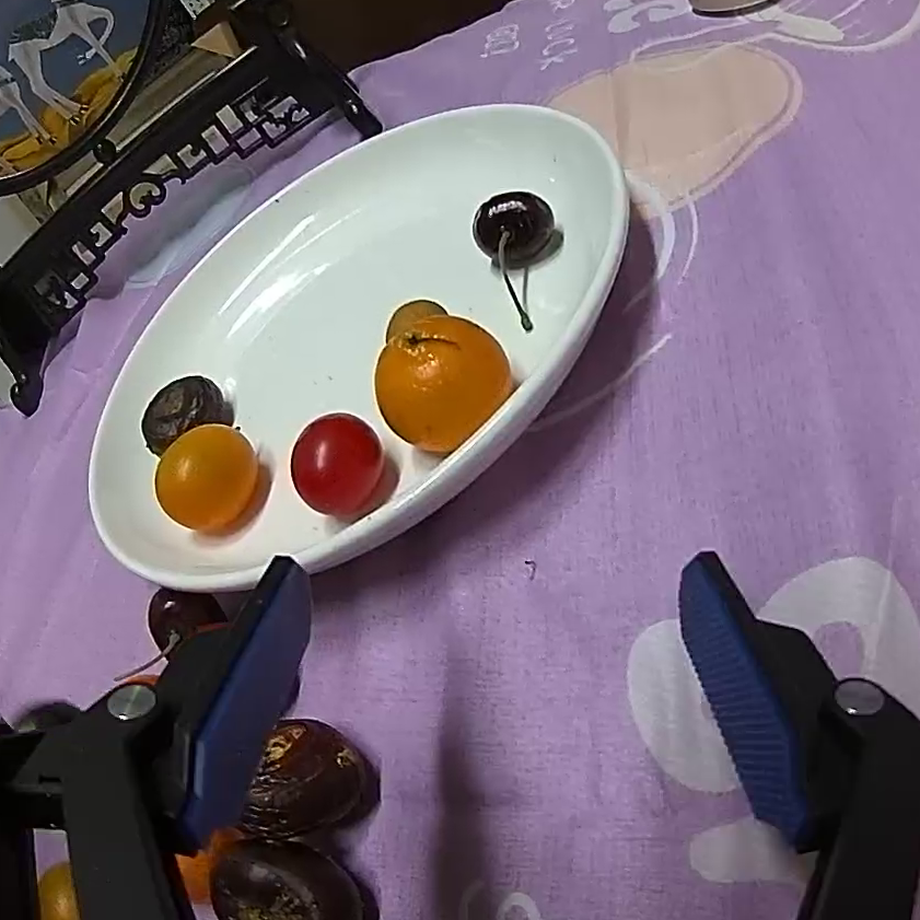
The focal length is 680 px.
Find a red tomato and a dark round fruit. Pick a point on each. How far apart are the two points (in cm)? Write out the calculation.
Red tomato: pixel (335, 462), depth ~ 19.5 cm
Dark round fruit: pixel (189, 403), depth ~ 26.6 cm
Difference across the image ~ 8.5 cm
Depth difference = 26.6 - 19.5 = 7.1 cm
Distance = sqrt(difference across the image**2 + depth difference**2) = sqrt(8.5**2 + 7.1**2) = 11.1 cm
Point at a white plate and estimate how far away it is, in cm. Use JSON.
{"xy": [287, 309], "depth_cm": 32.4}
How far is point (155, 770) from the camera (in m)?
0.07
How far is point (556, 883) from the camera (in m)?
0.12
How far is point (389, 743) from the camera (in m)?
0.16
